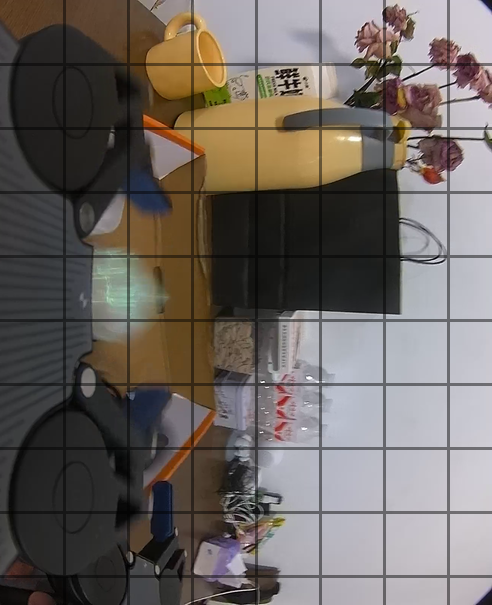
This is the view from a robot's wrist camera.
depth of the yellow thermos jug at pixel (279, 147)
30 cm

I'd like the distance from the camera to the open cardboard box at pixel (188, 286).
33 cm

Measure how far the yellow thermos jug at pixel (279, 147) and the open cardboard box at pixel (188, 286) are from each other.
20 cm

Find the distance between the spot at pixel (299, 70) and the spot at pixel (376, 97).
14 cm

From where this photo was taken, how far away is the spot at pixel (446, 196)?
43 cm

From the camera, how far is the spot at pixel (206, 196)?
46 cm

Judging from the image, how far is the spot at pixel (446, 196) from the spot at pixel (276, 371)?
49 cm

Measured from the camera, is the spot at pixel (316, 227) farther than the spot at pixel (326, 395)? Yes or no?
No

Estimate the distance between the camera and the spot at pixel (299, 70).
33 cm

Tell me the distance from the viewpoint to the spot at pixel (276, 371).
46 cm

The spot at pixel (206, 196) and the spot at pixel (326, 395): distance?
48 cm

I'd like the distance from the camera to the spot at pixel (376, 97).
35 cm

